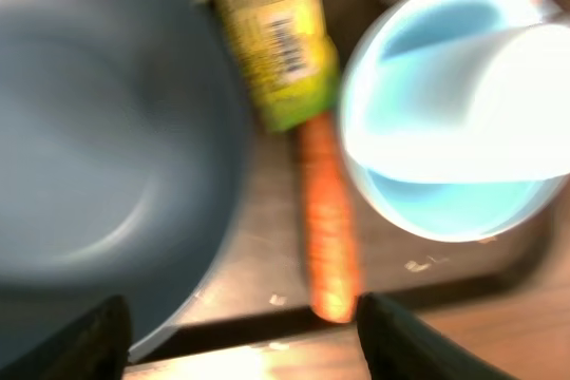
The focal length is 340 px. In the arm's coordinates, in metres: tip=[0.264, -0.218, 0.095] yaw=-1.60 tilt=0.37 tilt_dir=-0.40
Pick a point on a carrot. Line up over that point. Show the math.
Carrot: pixel (328, 211)
Spot straight below the gripper: (220, 252)
Offset right in the picture ≈ 0.060 m
Offset up in the picture ≈ 0.014 m
Picture right, in the arm's axes = (cos(yaw), sin(yaw)) = (cos(-1.60), sin(-1.60)) = (-0.029, -1.000)
Picture up, in the arm's axes = (-sin(yaw), cos(yaw)) = (1.000, -0.029)
Move = offset right × picture right + offset up × picture up = 0.060 × (-0.029, -1.000) + 0.014 × (1.000, -0.029) = (0.012, -0.060) m
Target = tip + move = (0.264, -0.218) + (0.012, -0.060) = (0.276, -0.278) m
Distance to move = √(0.012² + (-0.060)²) = 0.061 m
Lined up to begin with (within 0.02 m)? 0.061 ≥ 0.02, so no
